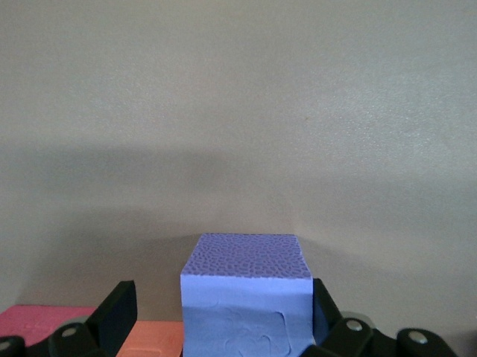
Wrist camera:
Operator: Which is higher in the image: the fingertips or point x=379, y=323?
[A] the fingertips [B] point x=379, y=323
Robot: A
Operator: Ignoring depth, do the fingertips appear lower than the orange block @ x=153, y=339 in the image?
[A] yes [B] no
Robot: B
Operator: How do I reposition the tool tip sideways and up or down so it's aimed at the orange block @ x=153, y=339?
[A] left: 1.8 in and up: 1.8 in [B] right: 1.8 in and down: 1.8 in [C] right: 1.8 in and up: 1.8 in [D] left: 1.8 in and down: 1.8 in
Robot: D
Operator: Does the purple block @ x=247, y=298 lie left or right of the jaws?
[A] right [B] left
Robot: A
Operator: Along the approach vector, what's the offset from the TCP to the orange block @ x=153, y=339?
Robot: 0.6 in
